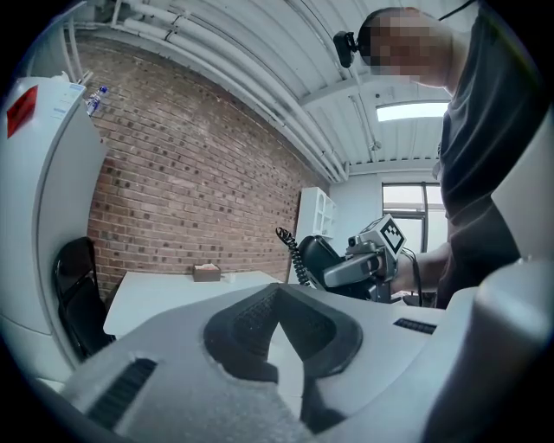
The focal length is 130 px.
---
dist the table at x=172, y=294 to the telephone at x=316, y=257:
2.8 ft
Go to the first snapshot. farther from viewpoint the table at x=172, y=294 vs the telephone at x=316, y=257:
The table
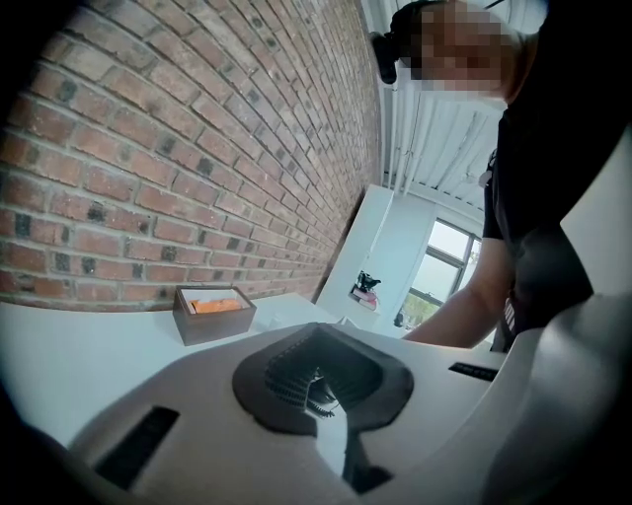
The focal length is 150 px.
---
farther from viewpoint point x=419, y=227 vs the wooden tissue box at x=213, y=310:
Point x=419, y=227
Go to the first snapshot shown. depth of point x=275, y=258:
5.4 ft
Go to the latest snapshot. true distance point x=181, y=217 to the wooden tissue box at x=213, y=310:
0.8 ft
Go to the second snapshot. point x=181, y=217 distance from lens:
1.0 ft
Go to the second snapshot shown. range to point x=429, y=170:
6.2 ft
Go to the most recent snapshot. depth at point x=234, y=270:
1.7 ft
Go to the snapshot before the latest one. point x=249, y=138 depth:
4.2 ft
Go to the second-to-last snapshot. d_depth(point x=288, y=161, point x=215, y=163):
2.4 ft
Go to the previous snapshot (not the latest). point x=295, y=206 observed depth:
6.3 ft
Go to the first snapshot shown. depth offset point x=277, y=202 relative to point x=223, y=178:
1.7 ft
